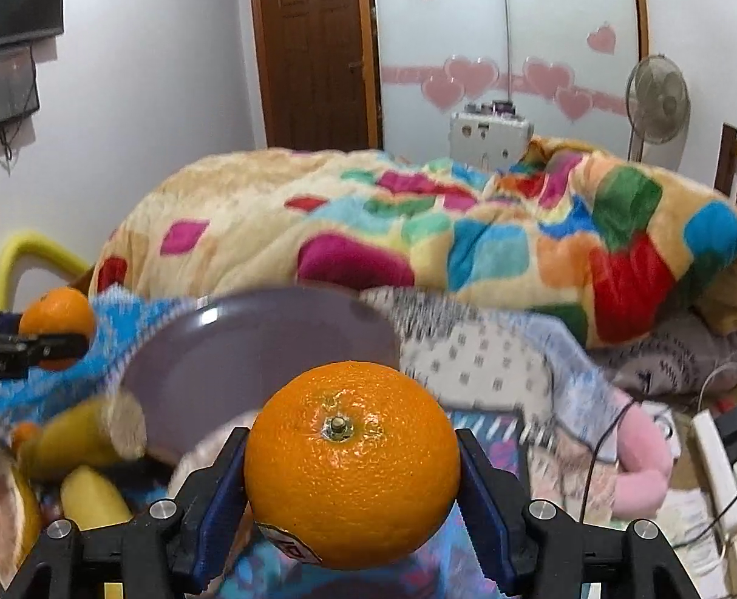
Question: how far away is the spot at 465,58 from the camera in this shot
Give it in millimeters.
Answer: 1630 millimeters

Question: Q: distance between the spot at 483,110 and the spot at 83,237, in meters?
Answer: 1.837 meters

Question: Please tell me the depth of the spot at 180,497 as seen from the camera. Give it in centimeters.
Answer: 7.0 centimeters

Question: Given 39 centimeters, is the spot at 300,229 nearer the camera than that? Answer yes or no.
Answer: no

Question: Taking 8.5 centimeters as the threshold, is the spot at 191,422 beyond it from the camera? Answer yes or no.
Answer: yes

